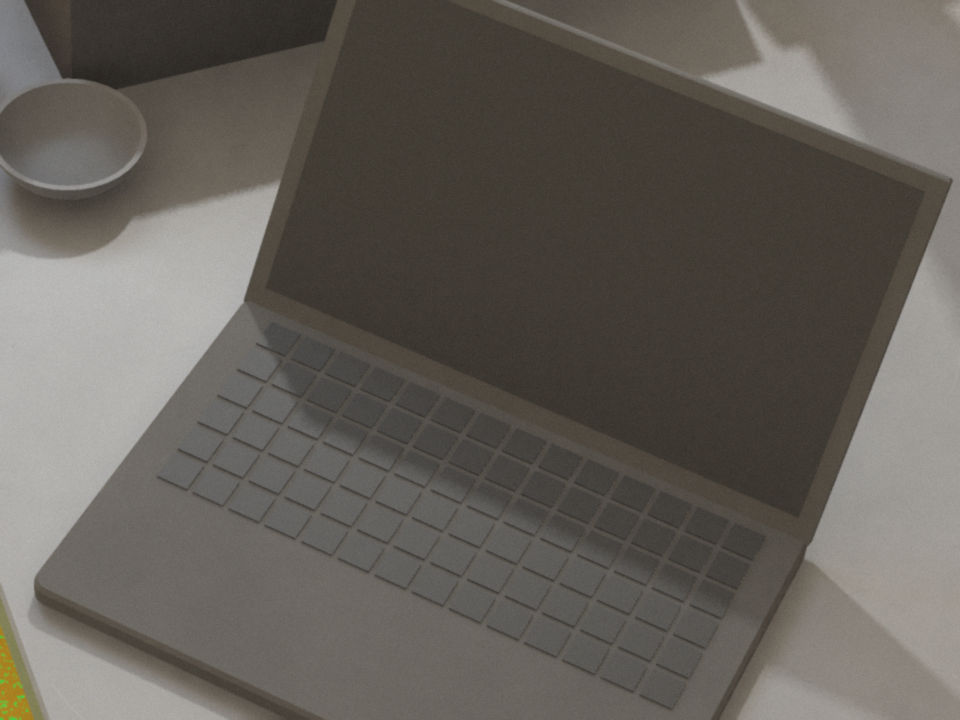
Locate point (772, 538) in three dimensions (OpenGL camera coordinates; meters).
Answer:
(0.137, -0.083, -1.362)

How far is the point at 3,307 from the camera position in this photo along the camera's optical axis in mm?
1429

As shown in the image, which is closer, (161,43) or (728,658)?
(728,658)

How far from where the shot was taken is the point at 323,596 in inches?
51.85

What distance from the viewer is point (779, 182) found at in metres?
1.330

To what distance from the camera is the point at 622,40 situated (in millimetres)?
1595

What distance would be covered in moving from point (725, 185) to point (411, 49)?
164 millimetres

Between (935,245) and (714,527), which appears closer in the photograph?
(714,527)

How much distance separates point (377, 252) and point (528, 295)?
0.078 meters

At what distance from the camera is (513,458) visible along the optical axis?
138.0 cm

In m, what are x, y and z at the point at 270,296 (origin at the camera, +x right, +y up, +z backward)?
(-0.103, 0.031, -1.425)

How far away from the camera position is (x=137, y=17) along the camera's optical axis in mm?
1502

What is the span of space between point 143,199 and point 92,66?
8.3 cm

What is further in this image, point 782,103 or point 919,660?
point 782,103

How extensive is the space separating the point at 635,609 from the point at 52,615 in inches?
10.39

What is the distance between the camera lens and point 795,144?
1.324 m

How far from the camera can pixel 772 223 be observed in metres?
1.335
